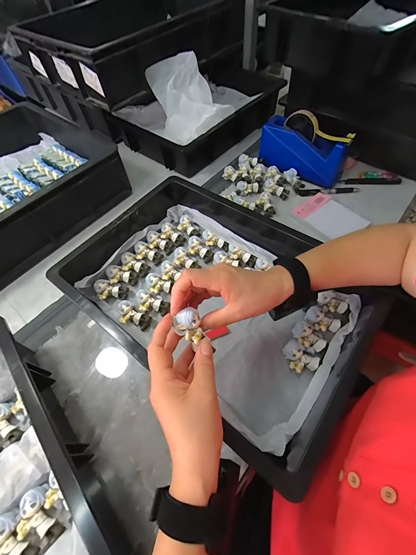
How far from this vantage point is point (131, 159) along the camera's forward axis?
27.69 inches

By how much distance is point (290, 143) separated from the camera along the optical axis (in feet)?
1.750

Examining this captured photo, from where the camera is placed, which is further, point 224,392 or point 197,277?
point 224,392

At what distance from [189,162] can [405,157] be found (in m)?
0.448

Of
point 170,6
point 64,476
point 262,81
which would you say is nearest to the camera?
point 64,476

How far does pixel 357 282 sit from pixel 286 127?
0.386m

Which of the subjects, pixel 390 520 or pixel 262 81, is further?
pixel 262 81

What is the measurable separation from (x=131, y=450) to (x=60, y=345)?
0.682 ft

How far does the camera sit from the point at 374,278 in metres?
0.320

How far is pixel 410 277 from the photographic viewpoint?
305 mm

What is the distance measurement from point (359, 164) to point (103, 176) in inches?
22.45

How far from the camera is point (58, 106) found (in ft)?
2.696

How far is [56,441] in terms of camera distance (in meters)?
0.266

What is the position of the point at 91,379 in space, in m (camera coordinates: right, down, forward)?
(-0.182, 0.160, 0.388)

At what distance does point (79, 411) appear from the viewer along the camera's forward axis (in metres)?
0.361

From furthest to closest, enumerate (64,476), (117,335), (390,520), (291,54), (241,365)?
(291,54) → (241,365) → (117,335) → (64,476) → (390,520)

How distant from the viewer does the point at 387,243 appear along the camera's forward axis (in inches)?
11.95

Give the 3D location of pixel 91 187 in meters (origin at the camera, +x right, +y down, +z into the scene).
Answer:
(-0.248, -0.191, 0.525)

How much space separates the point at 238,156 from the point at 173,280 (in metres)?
0.380

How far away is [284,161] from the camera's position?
0.571 m

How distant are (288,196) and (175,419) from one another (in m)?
0.504

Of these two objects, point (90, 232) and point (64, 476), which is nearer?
point (64, 476)

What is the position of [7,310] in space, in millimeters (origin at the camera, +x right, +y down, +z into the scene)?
(-375, 61, 463)
